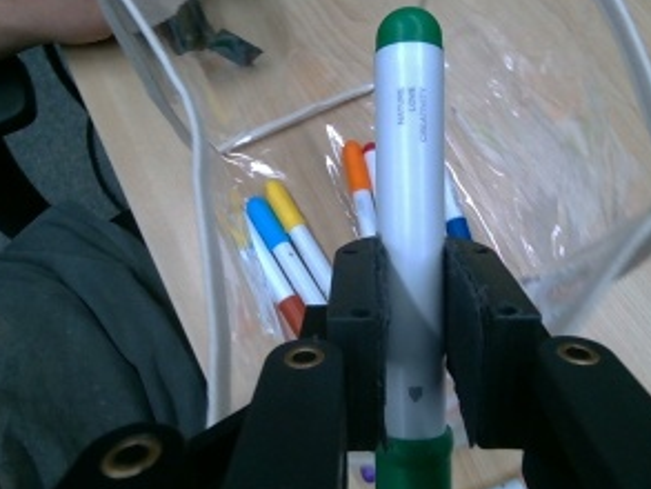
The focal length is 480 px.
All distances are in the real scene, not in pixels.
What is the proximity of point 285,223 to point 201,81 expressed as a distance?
16.5 cm

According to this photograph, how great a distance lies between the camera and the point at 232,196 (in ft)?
1.305

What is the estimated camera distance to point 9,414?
0.305m

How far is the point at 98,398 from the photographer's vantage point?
0.345 meters

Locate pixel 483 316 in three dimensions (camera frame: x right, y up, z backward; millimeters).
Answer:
(25, -12, -75)

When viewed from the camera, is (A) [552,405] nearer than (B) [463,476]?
Yes

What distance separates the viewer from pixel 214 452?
0.066m

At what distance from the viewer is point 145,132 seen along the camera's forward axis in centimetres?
42.6

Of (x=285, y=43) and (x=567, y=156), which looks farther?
(x=285, y=43)

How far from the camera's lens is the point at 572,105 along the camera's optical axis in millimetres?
394

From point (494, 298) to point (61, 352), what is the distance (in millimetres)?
352

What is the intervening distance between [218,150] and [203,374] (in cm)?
17.9

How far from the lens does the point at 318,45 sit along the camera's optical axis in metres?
0.437

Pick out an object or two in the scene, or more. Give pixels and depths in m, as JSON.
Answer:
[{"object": "smooth white green marker", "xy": [409, 198], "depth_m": 0.106}]

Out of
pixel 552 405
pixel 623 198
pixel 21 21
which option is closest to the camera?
pixel 552 405

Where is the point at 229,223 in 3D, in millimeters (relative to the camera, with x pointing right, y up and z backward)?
(-74, 17, -389)

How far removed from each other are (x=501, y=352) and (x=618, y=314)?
1.070 feet

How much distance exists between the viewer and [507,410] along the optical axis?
7.5 centimetres
